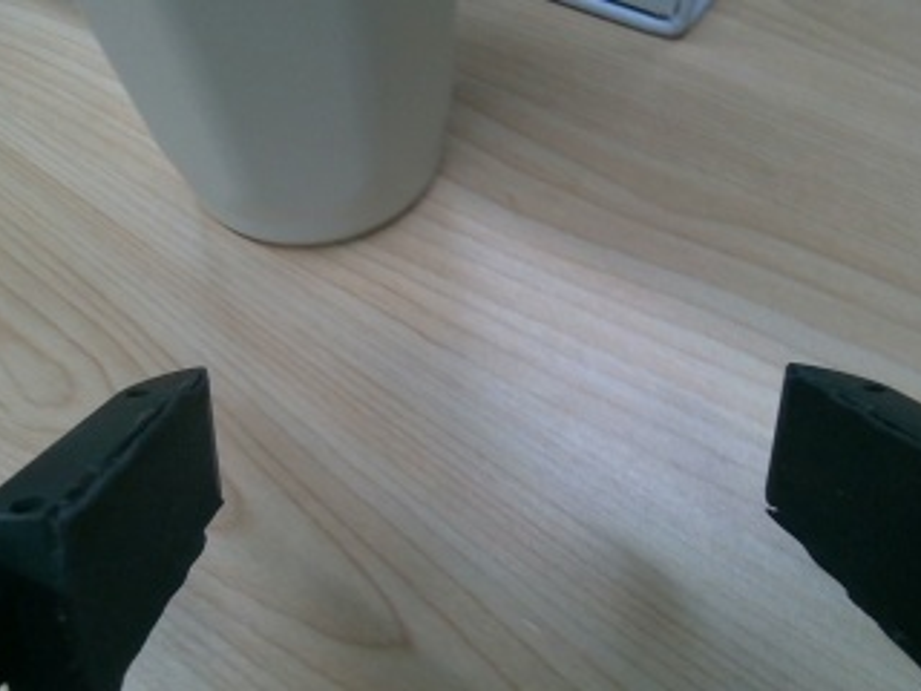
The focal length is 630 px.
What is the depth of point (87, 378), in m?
0.139
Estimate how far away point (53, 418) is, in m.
0.134
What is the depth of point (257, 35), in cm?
10.6
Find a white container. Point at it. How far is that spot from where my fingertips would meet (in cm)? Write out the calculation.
Where the fingertips would meet: at (485, 393), depth ~ 11.2 cm
White container: at (292, 90), depth ~ 11.6 cm
Forward = object depth - fingertip depth = 11.6 - 11.2 = 0.4 cm
Right of the fingertips ~ -3.6 cm
Down from the fingertips ~ -5.6 cm
Straight-line distance = sqrt(forward**2 + right**2 + down**2) = sqrt(0.4**2 + (-3.6)**2 + (-5.6)**2) = 6.7 cm
